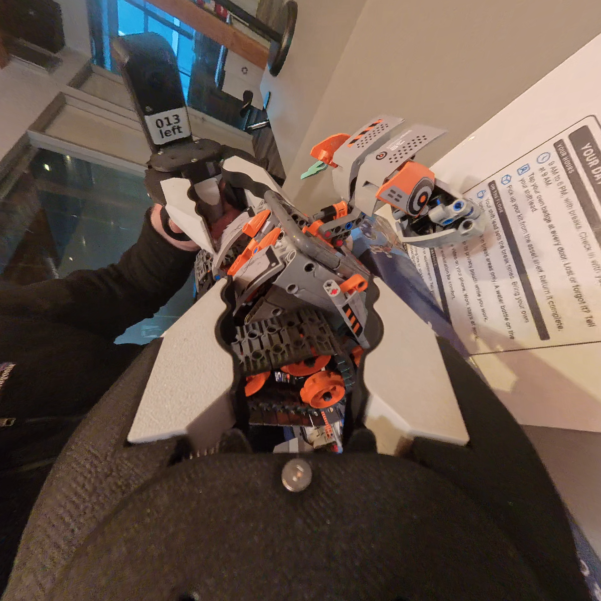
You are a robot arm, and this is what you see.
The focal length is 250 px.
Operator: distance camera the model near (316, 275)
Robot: 14.1 cm
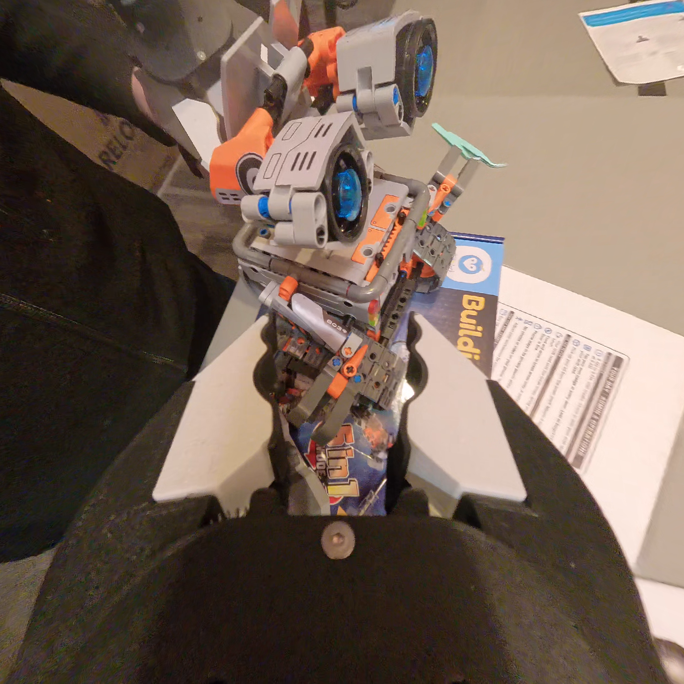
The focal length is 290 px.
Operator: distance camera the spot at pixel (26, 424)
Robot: 20.2 cm
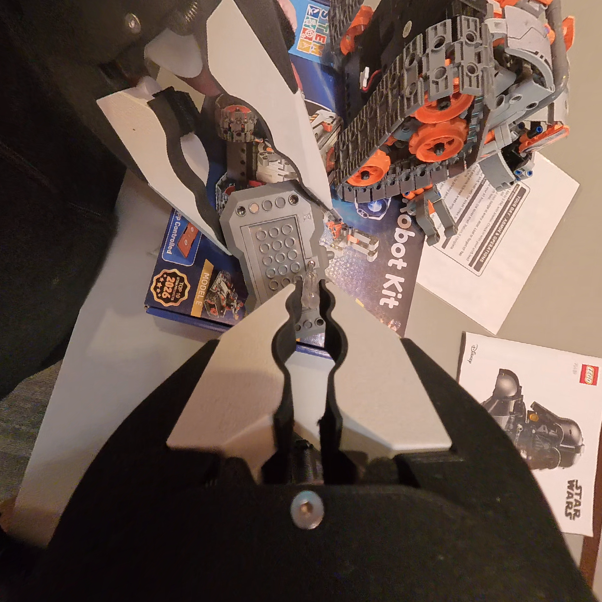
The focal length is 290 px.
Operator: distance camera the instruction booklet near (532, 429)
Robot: 30.4 cm
